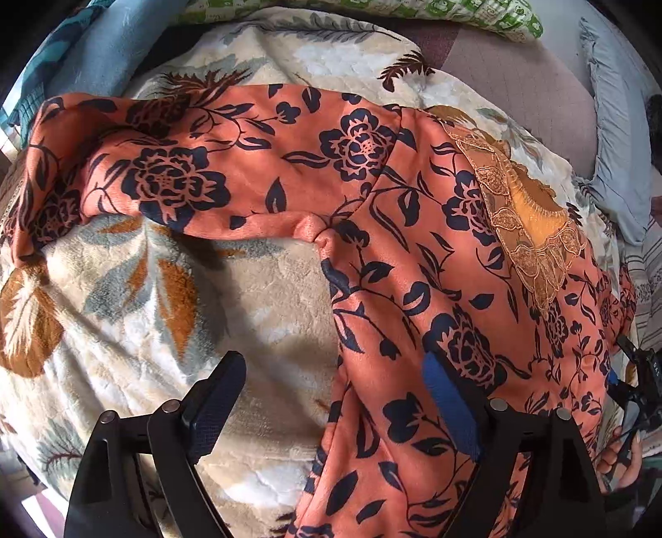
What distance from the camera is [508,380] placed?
0.172 m

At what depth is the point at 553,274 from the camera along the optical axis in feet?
0.749

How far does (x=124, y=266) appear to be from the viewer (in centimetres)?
16.3

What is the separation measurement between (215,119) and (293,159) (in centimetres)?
10.5

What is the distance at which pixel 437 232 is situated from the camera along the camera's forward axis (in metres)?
0.211

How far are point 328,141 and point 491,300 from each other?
21.1cm

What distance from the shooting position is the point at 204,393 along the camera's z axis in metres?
0.075

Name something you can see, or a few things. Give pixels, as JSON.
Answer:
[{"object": "leaf-patterned blanket", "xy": [137, 314]}]

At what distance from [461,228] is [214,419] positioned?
234 mm

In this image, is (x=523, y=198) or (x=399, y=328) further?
(x=523, y=198)

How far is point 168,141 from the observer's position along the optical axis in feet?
0.597

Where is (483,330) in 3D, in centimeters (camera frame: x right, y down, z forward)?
(12.6, 4.0, 18.6)

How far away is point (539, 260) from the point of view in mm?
224

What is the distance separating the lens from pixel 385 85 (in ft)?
0.796

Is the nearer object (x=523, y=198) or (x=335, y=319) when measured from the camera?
(x=335, y=319)

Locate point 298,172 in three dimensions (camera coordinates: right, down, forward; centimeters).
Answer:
(-2.9, -9.3, 20.1)

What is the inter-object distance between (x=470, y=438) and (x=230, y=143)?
25.6cm
